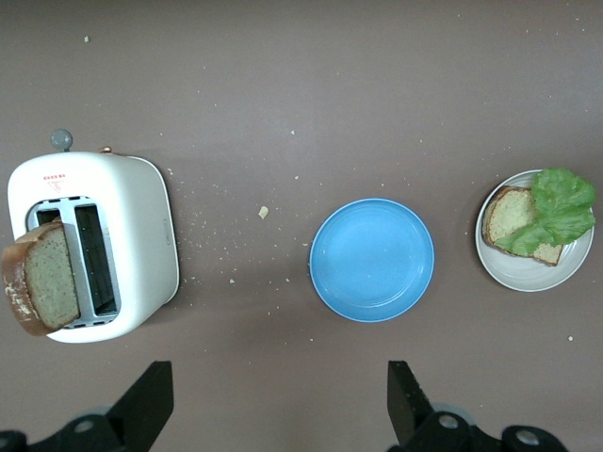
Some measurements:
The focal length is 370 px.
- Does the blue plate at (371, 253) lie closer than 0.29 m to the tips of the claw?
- no
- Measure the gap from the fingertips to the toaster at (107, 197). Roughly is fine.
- 34 cm
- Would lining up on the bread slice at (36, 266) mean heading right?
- no
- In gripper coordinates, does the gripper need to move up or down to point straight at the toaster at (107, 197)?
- up
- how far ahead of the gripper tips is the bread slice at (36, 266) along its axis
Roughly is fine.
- 20 cm
